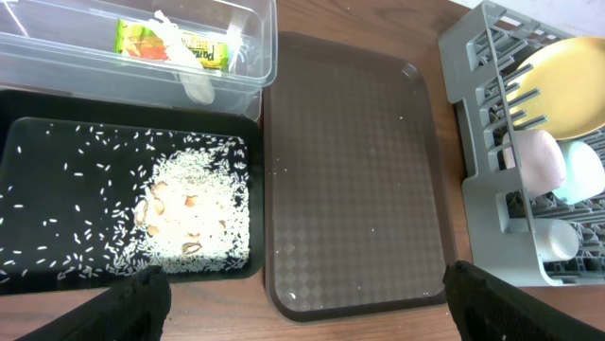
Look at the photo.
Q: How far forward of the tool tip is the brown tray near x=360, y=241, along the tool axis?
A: ~26.8 centimeters
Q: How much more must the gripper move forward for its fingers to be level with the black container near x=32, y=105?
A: ~23.5 centimeters
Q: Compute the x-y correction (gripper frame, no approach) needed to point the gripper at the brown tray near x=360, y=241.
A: right 7.7 centimeters, then down 20.2 centimeters
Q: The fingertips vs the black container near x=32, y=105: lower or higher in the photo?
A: lower
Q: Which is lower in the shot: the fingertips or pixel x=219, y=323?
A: pixel x=219, y=323
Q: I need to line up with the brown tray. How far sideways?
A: right 7.7 centimeters
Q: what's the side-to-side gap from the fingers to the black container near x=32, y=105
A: left 27.7 centimeters
